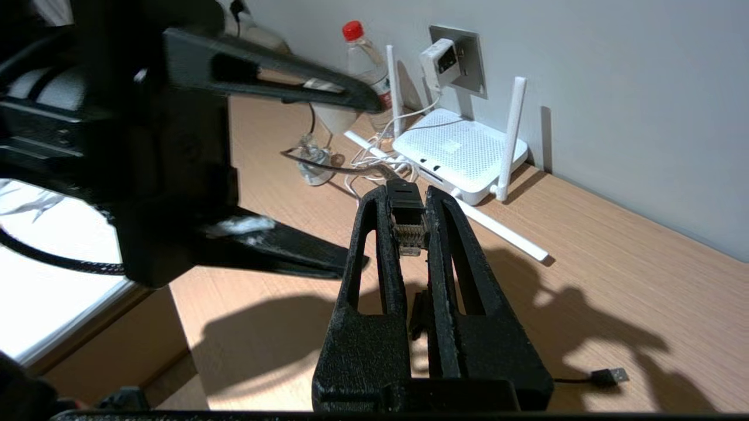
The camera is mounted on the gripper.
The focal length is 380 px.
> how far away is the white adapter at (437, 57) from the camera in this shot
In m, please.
0.52 metres
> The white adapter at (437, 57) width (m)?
0.05 metres
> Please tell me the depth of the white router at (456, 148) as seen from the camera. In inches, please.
23 inches
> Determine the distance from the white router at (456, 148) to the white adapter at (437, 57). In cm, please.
14 centimetres
